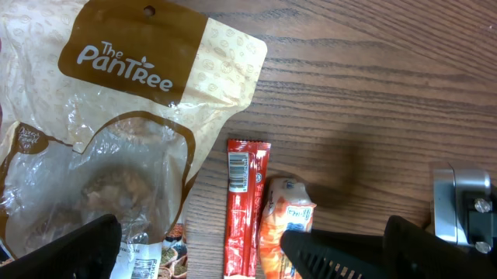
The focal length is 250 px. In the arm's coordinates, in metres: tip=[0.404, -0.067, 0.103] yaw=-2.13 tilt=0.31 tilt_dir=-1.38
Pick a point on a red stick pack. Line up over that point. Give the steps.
Red stick pack: pixel (247, 152)
Going straight down, the gripper lands at: (215, 149)
Error right in the picture ≈ 0.023 m
Error up in the picture ≈ -0.001 m
Picture right, in the arm's axes = (cos(yaw), sin(yaw)) = (cos(-2.13), sin(-2.13)) = (-0.531, -0.848)
Picture up, in the arm's axes = (-sin(yaw), cos(yaw)) = (0.848, -0.531)
Move = error right × picture right + error up × picture up = 0.023 × (-0.531, -0.848) + (-0.001) × (0.848, -0.531) = (-0.013, -0.019) m
Goal = tip + move = (0.404, -0.067) + (-0.013, -0.019) = (0.391, -0.086) m
Distance to move = √((-0.013)² + (-0.019)²) = 0.023 m
Lined up before moving (within 0.02 m)? 0.023 ≥ 0.02, so no
